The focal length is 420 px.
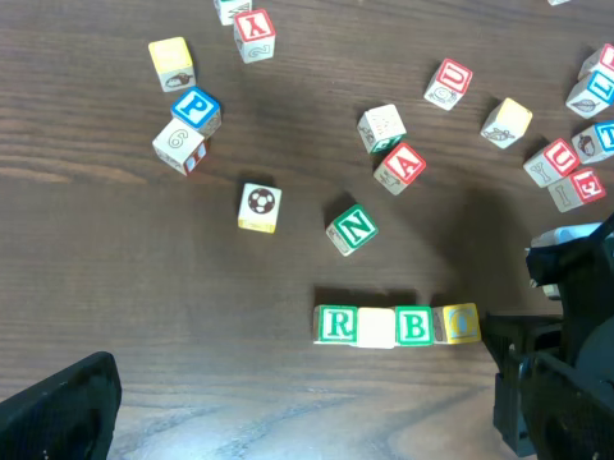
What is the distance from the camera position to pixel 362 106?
0.399 metres

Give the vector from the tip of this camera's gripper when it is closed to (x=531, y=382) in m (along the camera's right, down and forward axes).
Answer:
(0.047, -0.001, -0.008)

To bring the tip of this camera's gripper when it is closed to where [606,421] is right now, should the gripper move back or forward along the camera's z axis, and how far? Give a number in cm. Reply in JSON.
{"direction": "back", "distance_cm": 2.9}

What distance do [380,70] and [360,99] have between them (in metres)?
0.041

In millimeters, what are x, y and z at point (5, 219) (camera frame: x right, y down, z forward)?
(-237, -9, 329)

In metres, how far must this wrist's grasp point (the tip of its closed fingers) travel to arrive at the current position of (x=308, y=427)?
0.257

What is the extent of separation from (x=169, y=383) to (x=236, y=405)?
0.053 metres

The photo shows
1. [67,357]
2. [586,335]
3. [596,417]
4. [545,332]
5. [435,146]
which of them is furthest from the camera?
[435,146]

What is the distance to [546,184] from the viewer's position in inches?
15.67

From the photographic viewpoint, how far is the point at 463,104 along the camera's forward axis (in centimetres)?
41.6

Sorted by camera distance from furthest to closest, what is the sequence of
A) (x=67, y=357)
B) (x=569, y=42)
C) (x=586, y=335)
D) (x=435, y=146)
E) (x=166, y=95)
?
1. (x=569, y=42)
2. (x=435, y=146)
3. (x=166, y=95)
4. (x=67, y=357)
5. (x=586, y=335)

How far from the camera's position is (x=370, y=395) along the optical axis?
0.335m

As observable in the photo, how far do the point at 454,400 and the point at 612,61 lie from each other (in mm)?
379

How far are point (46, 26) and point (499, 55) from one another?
1.459 feet

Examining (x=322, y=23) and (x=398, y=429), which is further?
(x=322, y=23)

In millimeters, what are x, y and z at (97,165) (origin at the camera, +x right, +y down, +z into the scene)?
(-175, -54, 349)

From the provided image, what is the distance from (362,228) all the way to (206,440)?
0.660 ft

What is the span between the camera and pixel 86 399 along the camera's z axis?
8.5cm

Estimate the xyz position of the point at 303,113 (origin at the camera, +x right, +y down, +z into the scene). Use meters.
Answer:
(-0.003, -0.109, 0.388)

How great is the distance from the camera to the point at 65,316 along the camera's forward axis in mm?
318

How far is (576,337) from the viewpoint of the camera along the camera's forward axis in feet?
0.704

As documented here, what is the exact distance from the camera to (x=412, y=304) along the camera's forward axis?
358 millimetres

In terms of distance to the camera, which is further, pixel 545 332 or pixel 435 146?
pixel 435 146

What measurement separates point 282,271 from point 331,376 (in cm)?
9.4

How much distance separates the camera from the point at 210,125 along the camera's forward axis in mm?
351

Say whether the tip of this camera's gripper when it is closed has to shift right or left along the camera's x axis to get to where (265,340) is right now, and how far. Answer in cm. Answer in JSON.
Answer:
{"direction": "left", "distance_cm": 3.4}
